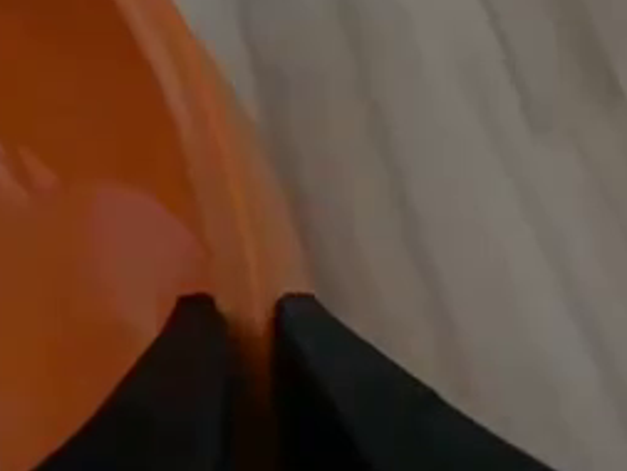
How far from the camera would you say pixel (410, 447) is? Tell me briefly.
The distance between the lens and pixel (410, 447) is 7.0 centimeters.
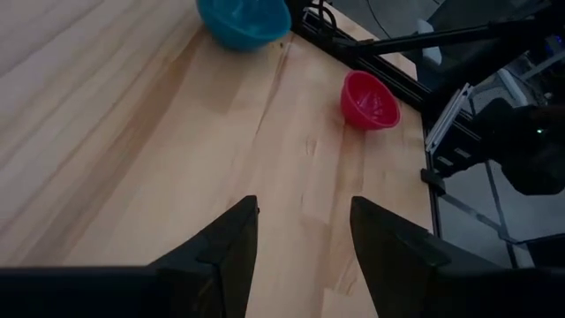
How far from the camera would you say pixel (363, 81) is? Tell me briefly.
The distance between the lens and pixel (363, 81) is 52.4 centimeters.
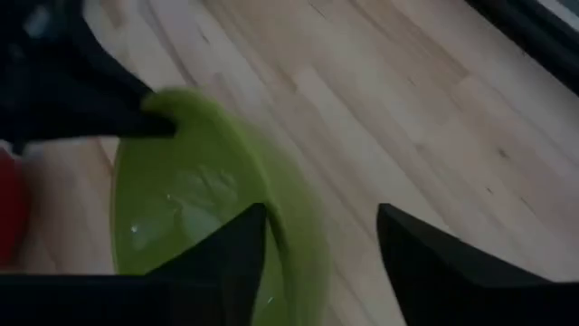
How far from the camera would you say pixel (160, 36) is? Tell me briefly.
The distance between the lens and pixel (160, 36) is 35.3 centimeters.
